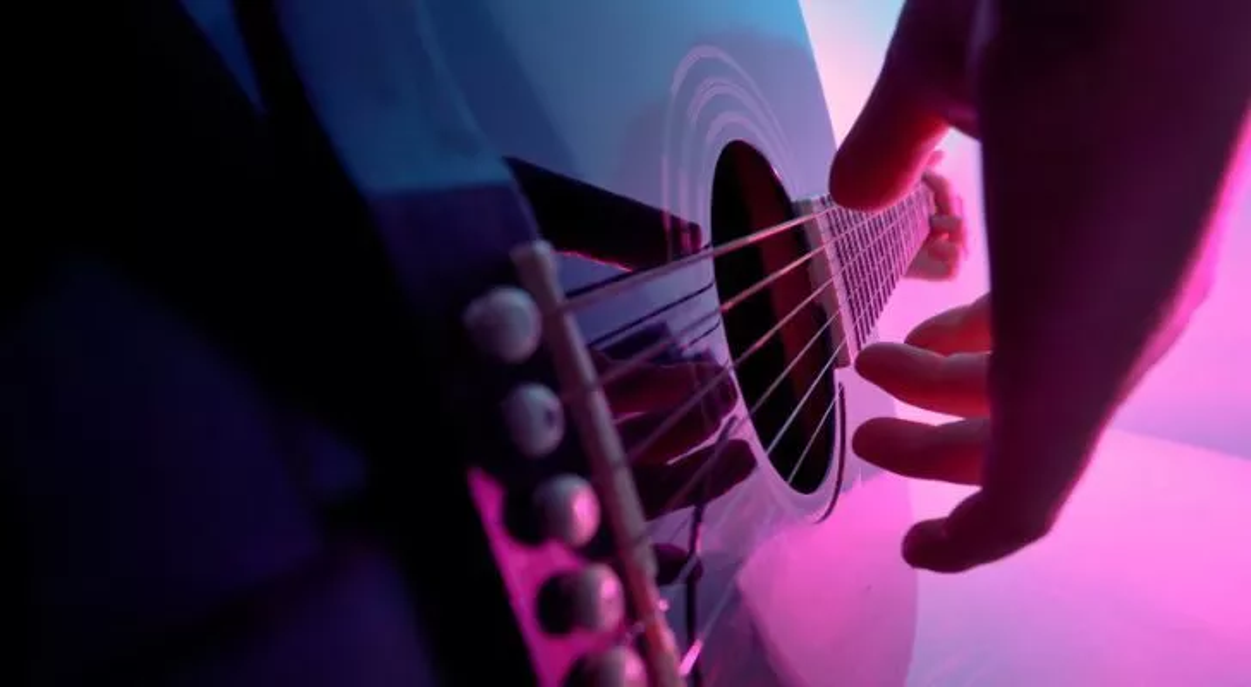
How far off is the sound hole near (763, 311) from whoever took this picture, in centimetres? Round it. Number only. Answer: 30
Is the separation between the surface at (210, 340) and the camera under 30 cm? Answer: yes
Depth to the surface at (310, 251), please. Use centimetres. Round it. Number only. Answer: 14
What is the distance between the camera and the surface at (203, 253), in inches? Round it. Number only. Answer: 5
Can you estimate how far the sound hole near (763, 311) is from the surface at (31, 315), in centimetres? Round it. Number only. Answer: 21
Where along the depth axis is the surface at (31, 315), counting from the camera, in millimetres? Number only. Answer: 124
